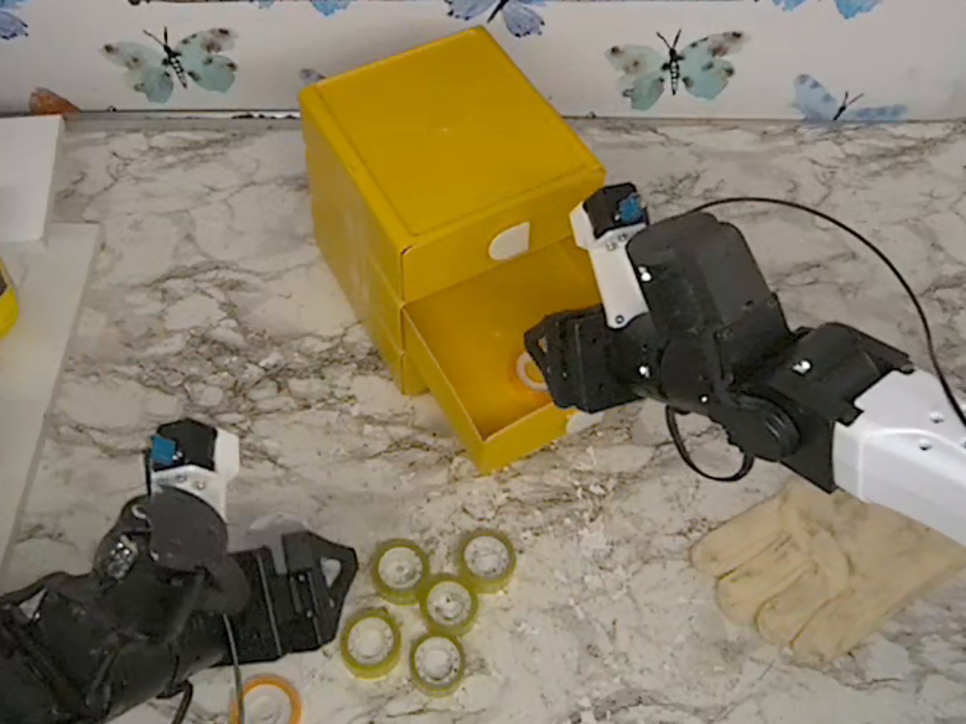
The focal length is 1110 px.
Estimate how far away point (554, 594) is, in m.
0.900
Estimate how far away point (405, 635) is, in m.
0.876
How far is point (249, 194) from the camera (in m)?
1.178
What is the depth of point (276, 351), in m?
1.054
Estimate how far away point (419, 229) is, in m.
0.856
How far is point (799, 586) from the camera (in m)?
0.899
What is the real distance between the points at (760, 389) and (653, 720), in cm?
37.7
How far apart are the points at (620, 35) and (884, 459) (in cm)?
72.7
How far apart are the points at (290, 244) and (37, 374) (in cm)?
27.4
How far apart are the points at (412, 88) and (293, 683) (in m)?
0.494
